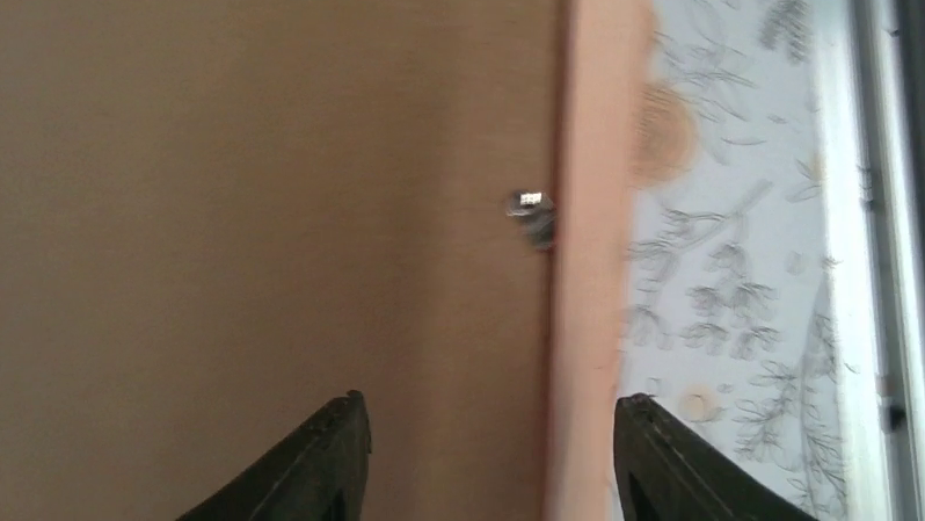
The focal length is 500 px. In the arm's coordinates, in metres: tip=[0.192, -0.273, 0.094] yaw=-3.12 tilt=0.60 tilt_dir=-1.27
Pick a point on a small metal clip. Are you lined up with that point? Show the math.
Small metal clip: pixel (530, 208)
Where the gripper would land if lowered vertically: (532, 371)
Error right in the picture ≈ 0.000 m
Error up in the picture ≈ 0.058 m
Picture right, in the arm's axes = (cos(yaw), sin(yaw)) = (cos(-3.12), sin(-3.12)) = (-1.000, -0.022)
Picture up, in the arm's axes = (-sin(yaw), cos(yaw)) = (0.022, -1.000)
Move = error right × picture right + error up × picture up = 0.000 × (-1.000, -0.022) + 0.058 × (0.022, -1.000) = (0.001, -0.058) m
Target = tip + move = (0.192, -0.273) + (0.001, -0.058) = (0.193, -0.331) m
Length of the move = √(0.001² + (-0.058)²) = 0.058 m
Lined up (within 0.02 m)? 0.058 ≥ 0.02, so no
